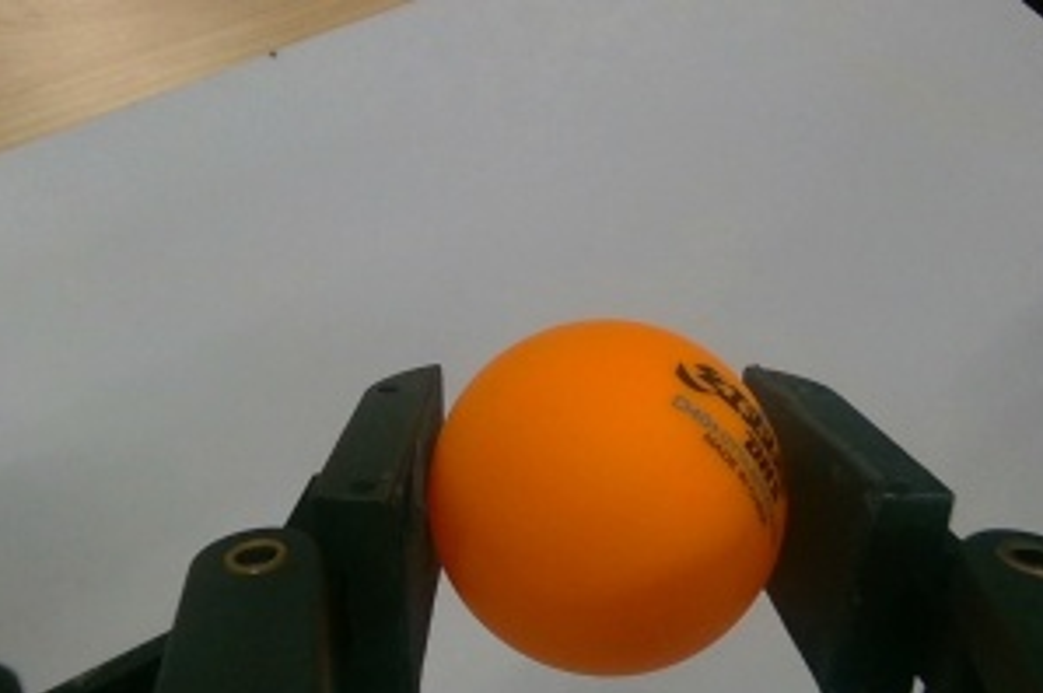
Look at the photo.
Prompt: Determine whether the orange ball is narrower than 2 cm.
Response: No

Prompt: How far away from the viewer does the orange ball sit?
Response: 8.0 cm

